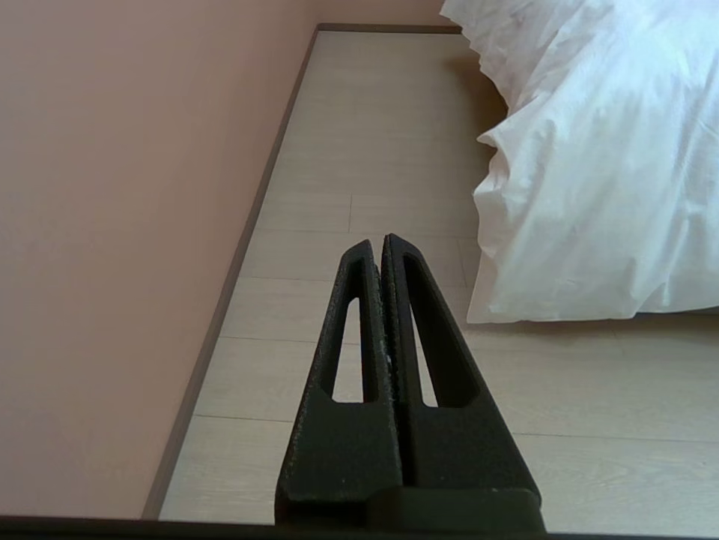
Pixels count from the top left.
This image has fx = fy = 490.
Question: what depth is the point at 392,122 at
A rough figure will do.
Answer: 1.9 metres

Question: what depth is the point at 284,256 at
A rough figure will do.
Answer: 1.2 metres

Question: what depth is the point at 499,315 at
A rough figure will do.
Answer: 1.0 metres

